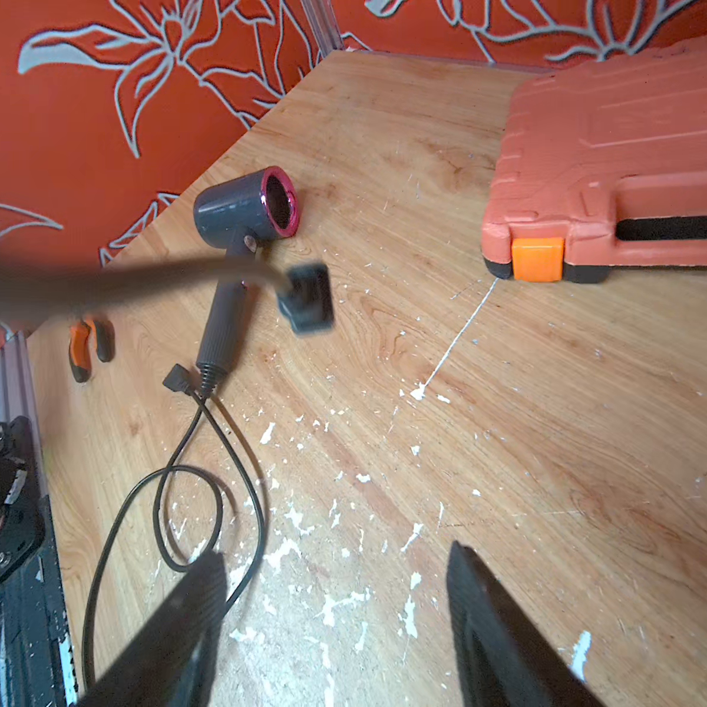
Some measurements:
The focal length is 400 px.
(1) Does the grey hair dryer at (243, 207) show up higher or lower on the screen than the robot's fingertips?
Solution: Higher
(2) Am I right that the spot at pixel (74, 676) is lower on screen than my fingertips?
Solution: Yes
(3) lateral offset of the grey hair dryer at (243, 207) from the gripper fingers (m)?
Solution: Left: 0.111 metres
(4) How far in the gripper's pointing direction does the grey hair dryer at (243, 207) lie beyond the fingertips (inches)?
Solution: 15.9 inches
